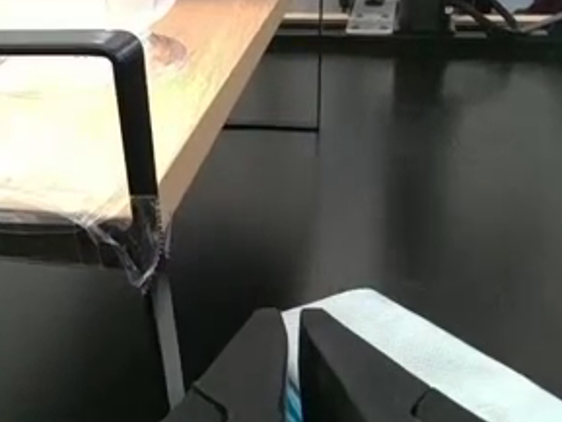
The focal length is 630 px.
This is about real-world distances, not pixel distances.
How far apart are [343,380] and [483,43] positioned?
2.259 feet

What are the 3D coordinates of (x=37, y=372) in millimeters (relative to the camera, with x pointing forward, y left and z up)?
(284, 114, -75)

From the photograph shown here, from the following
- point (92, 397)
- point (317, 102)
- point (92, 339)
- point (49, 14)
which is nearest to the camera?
point (49, 14)

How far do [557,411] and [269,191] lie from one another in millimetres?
233

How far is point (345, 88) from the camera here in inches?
23.54

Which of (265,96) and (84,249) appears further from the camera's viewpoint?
(265,96)

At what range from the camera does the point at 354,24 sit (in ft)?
2.396

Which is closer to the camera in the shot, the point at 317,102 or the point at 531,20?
the point at 317,102

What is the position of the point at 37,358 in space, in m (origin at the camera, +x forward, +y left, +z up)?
(0.291, 0.117, -0.071)

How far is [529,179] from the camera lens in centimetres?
43.9

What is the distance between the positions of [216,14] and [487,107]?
34.7 centimetres

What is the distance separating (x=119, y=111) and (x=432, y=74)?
0.554 metres

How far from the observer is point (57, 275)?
0.351 meters

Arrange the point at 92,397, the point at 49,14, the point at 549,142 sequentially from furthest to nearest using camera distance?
the point at 549,142, the point at 92,397, the point at 49,14

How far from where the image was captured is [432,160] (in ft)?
1.527

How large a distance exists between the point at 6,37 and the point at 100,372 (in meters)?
0.211

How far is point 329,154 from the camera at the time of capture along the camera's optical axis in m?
0.479

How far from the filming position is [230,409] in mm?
68

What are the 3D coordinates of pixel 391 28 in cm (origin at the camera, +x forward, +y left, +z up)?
(71.8, -12.2, 20.3)

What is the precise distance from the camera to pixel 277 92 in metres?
0.589

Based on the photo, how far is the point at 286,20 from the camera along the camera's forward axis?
0.773 metres

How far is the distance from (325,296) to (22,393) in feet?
0.511

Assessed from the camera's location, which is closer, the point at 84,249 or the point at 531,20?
the point at 84,249
